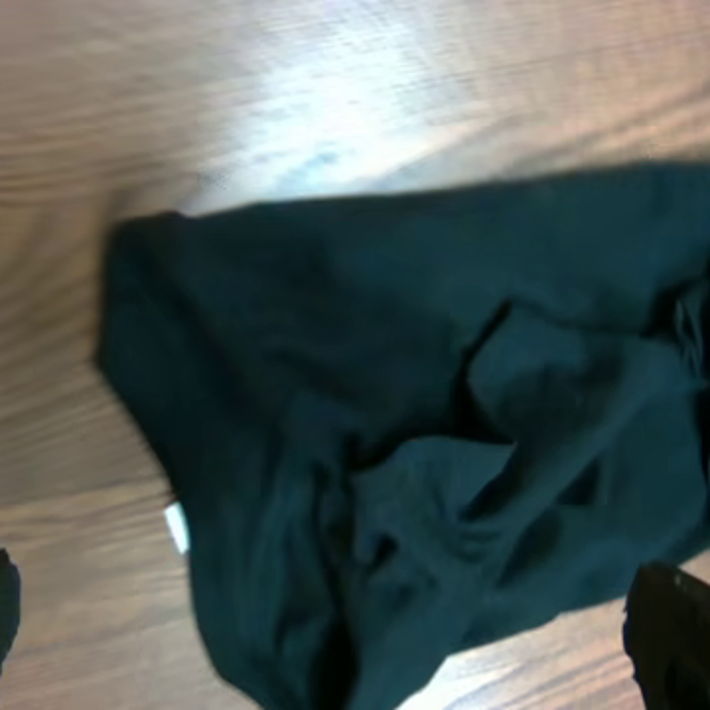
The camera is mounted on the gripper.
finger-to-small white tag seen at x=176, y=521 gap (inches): 9
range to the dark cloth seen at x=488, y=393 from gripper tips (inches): 8
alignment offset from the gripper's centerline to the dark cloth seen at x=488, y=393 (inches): 3 to the right; 3 down
